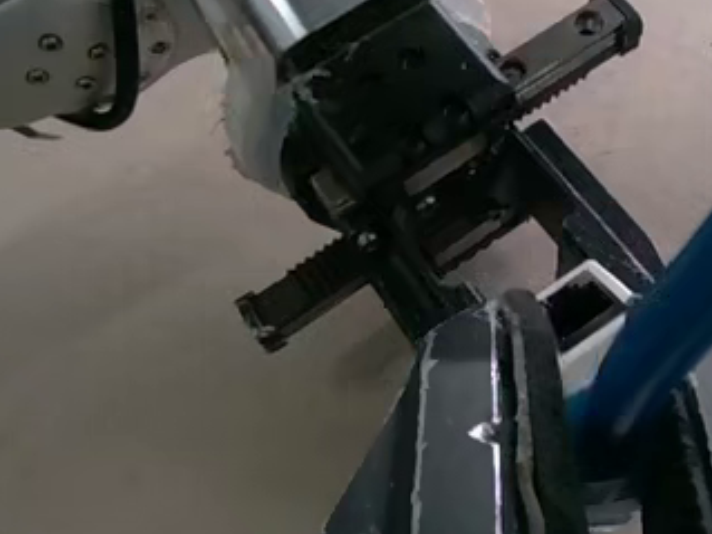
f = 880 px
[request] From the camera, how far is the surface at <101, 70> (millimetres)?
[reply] 248 millimetres, roughly.
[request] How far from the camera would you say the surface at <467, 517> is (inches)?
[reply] Maybe 2.5 inches.
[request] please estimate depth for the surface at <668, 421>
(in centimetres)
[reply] The surface at <668, 421> sits about 6.9 centimetres away.
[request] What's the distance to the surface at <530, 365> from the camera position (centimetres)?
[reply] The surface at <530, 365> sits about 7.7 centimetres away.
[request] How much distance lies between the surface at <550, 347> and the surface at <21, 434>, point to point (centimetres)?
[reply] Straight line: 21.8 centimetres.
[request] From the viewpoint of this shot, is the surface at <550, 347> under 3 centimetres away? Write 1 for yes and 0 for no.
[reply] 0
